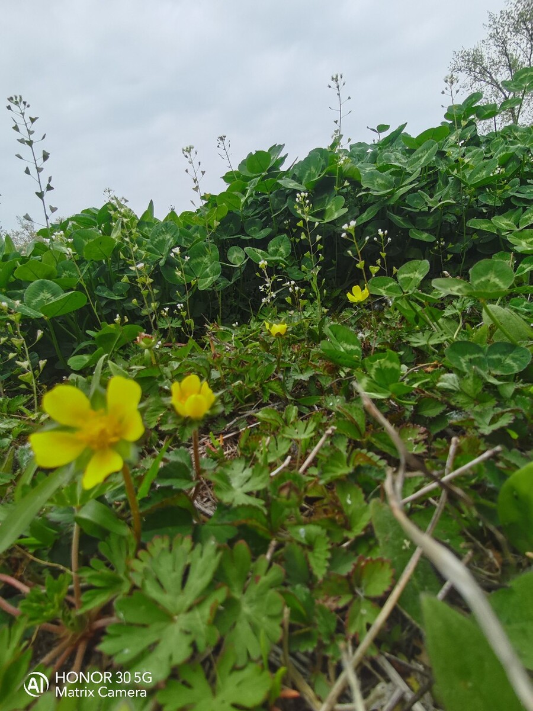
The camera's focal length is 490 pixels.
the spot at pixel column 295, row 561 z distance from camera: 0.096 m.
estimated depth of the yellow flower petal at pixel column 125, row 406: 0.095 m.
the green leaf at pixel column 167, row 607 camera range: 0.088 m.
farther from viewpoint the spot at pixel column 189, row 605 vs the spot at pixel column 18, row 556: The spot at pixel column 18, row 556.
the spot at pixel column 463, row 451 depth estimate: 0.114 m.
